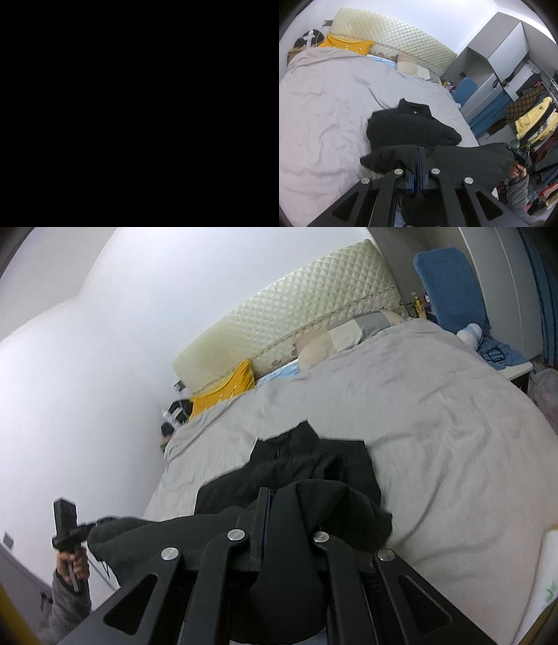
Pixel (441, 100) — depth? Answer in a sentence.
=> Pixel (441, 100) sits about 43.1 inches away.
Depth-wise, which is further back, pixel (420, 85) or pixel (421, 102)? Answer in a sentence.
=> Pixel (420, 85) is deeper.
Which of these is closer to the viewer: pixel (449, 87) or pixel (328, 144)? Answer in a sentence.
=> That's pixel (328, 144).
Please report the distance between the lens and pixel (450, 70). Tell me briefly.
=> Somewhere near 61.6 inches.
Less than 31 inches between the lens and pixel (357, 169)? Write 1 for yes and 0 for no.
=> 1
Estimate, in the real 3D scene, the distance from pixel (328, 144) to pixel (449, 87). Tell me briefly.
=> Best guess: 72.9 inches.
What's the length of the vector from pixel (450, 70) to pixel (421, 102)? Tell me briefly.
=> Roughly 43.4 inches in a straight line.
